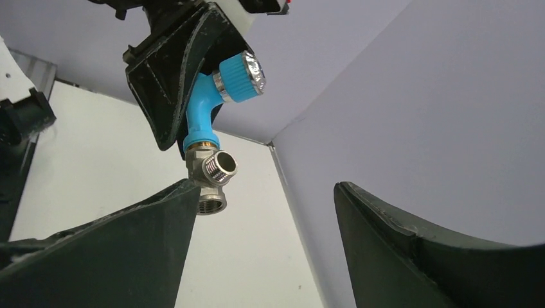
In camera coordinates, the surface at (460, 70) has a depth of 65.2cm.
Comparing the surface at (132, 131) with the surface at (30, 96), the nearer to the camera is the surface at (30, 96).
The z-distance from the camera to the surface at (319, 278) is 81.4cm.
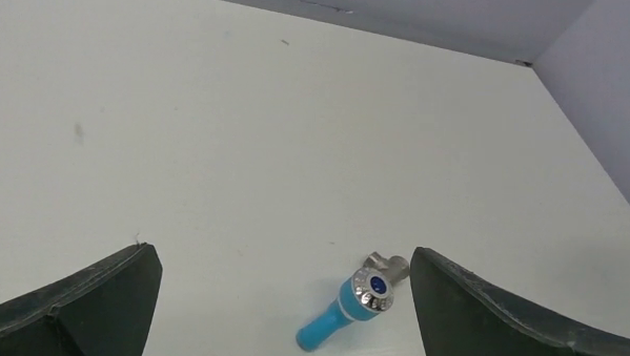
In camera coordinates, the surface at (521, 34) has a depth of 92.2cm.
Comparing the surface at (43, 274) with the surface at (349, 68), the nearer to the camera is the surface at (43, 274).
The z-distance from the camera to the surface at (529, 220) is 62.7cm.
